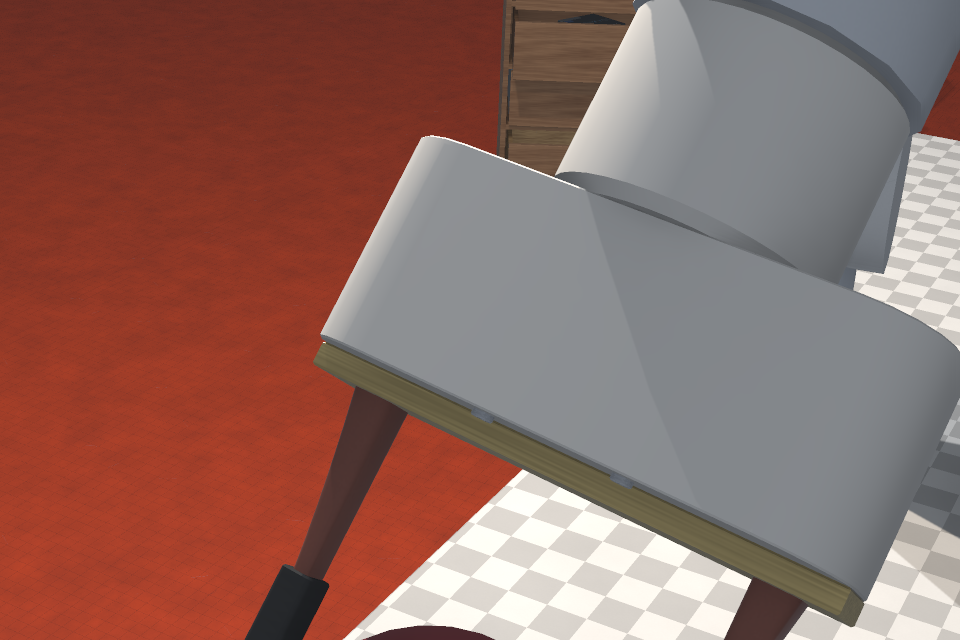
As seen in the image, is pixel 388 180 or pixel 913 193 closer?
pixel 913 193

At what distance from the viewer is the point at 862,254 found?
0.754 metres

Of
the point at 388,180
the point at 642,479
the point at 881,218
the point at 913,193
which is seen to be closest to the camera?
the point at 642,479

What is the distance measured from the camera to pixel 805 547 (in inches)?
11.15

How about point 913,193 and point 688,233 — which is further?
point 913,193

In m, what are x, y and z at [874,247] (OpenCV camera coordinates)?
(0.196, -0.036, 0.745)

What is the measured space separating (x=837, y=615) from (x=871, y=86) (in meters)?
0.109

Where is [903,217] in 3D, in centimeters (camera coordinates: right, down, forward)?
(32.4, -7.8, 114.8)

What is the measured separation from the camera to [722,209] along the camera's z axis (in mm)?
303

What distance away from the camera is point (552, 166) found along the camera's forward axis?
9.765 feet

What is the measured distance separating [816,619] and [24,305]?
2038 mm

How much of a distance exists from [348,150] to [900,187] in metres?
2.545

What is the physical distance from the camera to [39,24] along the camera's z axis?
4082mm

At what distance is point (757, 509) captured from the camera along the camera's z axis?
285mm

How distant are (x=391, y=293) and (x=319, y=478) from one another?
174.8cm

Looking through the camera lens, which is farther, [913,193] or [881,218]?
[913,193]

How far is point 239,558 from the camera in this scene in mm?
1872

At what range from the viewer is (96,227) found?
2814 millimetres

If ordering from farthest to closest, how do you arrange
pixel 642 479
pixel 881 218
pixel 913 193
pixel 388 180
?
pixel 388 180 > pixel 913 193 > pixel 881 218 > pixel 642 479

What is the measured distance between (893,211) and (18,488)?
1.514 metres

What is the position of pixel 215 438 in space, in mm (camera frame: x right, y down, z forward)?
(-376, 169, 2134)

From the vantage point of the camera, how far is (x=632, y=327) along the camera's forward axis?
305 millimetres

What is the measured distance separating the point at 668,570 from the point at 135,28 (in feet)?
11.936
